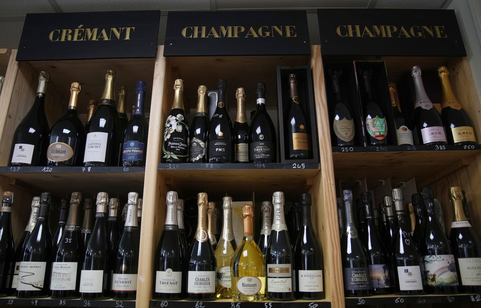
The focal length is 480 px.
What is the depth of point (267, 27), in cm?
168.6
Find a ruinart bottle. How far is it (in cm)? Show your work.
Position in the image: (248, 264)
Endpoints: (247, 204), (248, 300)
Size in the image = √((248 - 247)² + (300 - 204)²) = 96 px
Physical size ≈ 30.6 cm
Distance from the camera = focal length × physical size / size in the image = 480 × 30.6 / 96 = 153.0 cm
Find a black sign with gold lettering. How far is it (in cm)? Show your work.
Position in the image: (389, 32)
Endpoints: (319, 29), (460, 35)
Size in the image = √((460 - 319)² + (35 - 29)²) = 141 px
Physical size ≈ 49.7 cm
Distance from the camera = focal length × physical size / size in the image = 480 × 49.7 / 141 = 169.2 cm
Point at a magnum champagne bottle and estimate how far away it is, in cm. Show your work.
Position in the image: (104, 129)
Endpoints: (100, 164), (111, 69)
Size in the image = √((111 - 100)² + (164 - 69)²) = 96 px
Physical size ≈ 34.5 cm
Distance from the camera = focal length × physical size / size in the image = 480 × 34.5 / 96 = 172.5 cm
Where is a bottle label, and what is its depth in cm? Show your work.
Position in the image: (439, 270)
Endpoints: (422, 259), (457, 281)
Size in the image = √((457 - 422)² + (281 - 259)²) = 41 px
Physical size ≈ 13.0 cm
Distance from the camera = focal length × physical size / size in the image = 480 × 13.0 / 41 = 152.2 cm
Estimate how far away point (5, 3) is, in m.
1.881
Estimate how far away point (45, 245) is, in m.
1.595
